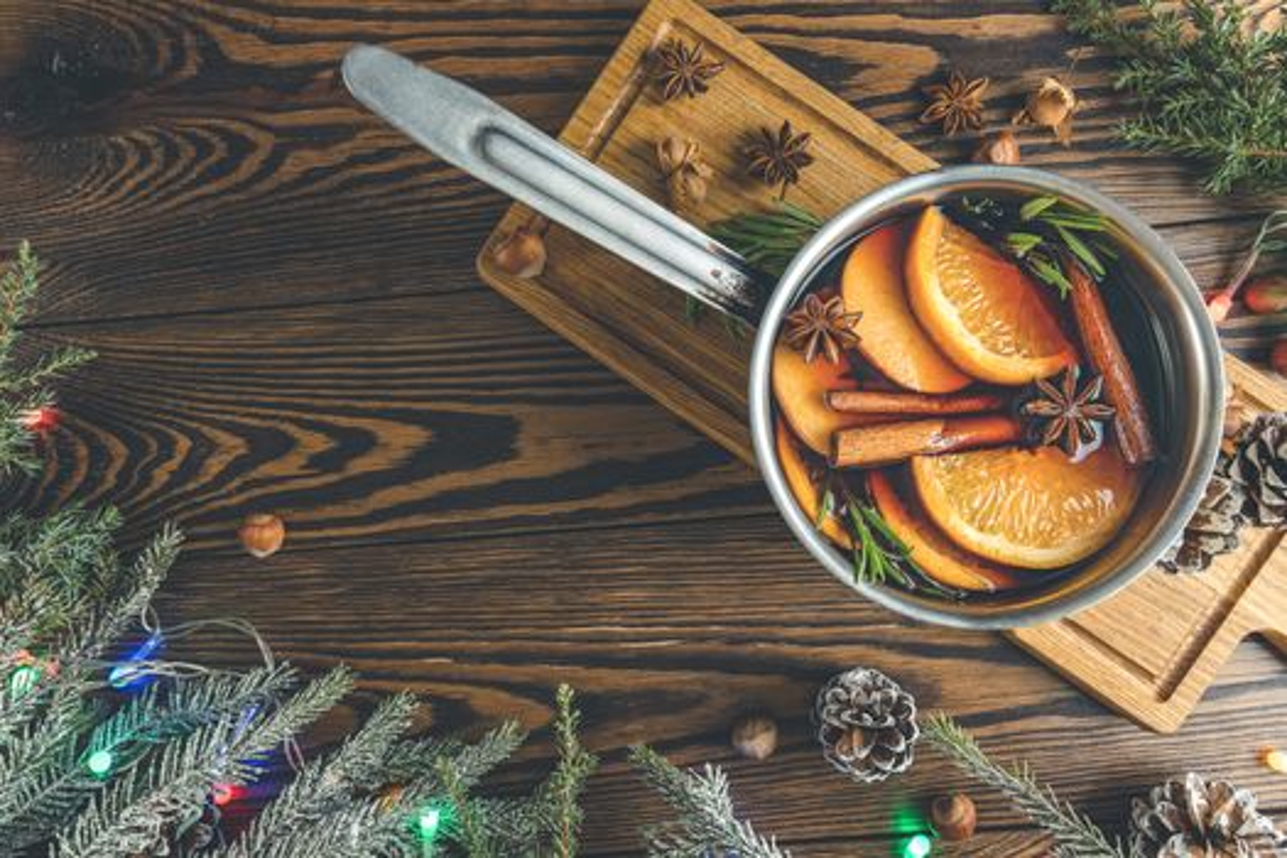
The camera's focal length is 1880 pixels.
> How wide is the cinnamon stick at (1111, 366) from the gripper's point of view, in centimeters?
approx. 1.1 cm
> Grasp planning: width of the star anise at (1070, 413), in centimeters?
approx. 2.9 cm
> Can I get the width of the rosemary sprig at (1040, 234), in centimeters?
approx. 2.7 cm
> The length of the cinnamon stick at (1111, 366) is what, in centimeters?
approx. 7.6 cm
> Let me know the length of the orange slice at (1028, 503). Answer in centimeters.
approx. 7.3 cm
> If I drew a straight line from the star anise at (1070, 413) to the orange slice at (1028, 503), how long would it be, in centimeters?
approx. 3.4 cm
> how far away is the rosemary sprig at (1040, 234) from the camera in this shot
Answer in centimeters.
approx. 65.0 cm
